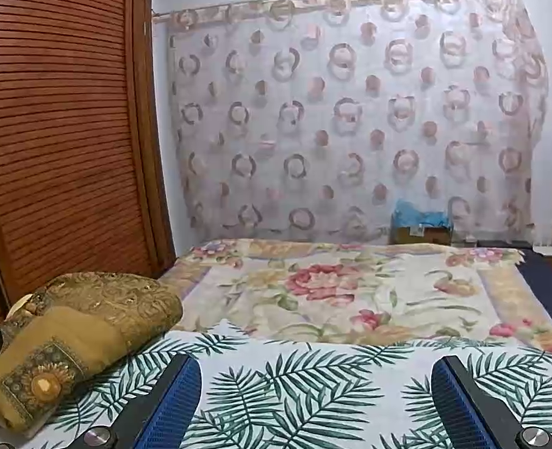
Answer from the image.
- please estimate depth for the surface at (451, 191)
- 191 cm
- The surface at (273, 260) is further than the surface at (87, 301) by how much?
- 98 cm
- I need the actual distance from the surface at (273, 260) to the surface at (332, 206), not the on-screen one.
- 78 cm
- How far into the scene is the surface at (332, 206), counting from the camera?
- 213 cm
